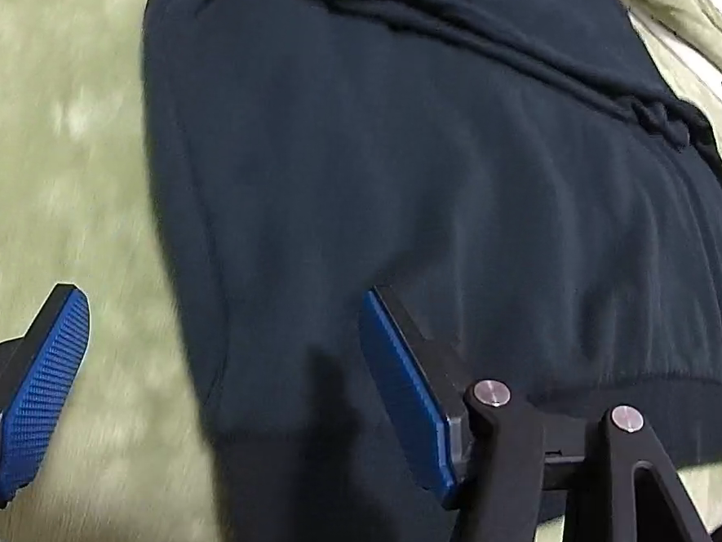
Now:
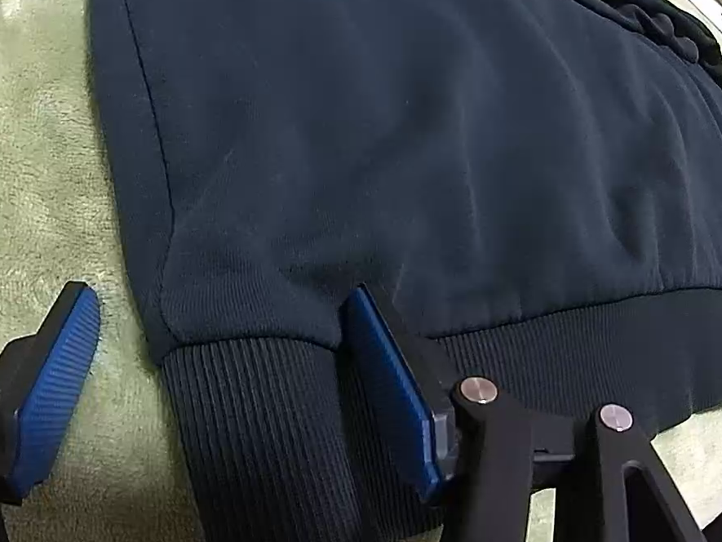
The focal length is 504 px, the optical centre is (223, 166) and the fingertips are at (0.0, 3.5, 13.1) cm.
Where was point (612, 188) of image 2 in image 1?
[582, 293]
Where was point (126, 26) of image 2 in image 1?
[183, 154]
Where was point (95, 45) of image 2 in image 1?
[156, 173]
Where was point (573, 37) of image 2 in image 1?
[568, 141]
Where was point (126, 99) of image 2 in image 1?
[186, 230]
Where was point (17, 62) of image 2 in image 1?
[89, 186]
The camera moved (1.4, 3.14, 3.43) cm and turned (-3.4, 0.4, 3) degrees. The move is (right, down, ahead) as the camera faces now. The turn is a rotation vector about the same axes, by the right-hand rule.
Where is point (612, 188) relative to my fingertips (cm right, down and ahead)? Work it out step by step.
In image 1: (582, 293)
Lens distortion: too large to triangulate
Depth ~ 15.2 cm
Right of the camera ~ 15.0 cm
Down from the camera ~ 0.9 cm
Offset = (right, down, depth) - fingertips = (15.0, 0.9, 15.2) - (0.0, 3.5, 13.1) = (15.0, -2.6, 2.1) cm
Between the fingers? no
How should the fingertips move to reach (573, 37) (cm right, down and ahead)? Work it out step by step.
In image 1: (568, 141)
Lens distortion: too large to triangulate
Depth ~ 22.0 cm
Right of the camera ~ 19.2 cm
Down from the camera ~ -7.0 cm
Offset = (right, down, depth) - fingertips = (19.2, -7.0, 22.0) - (0.0, 3.5, 13.1) = (19.2, -10.5, 8.9) cm
Between the fingers? no
